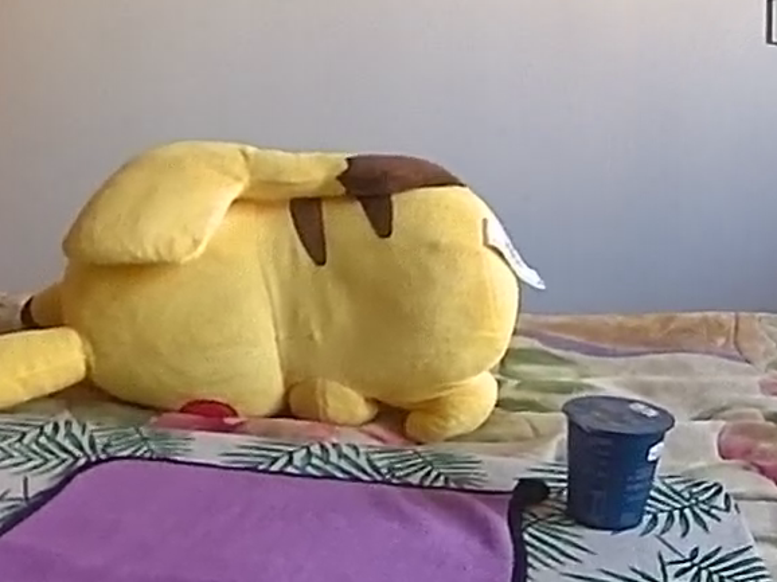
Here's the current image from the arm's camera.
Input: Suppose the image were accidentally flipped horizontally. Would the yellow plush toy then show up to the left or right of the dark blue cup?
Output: Right.
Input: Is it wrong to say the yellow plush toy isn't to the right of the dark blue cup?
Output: No.
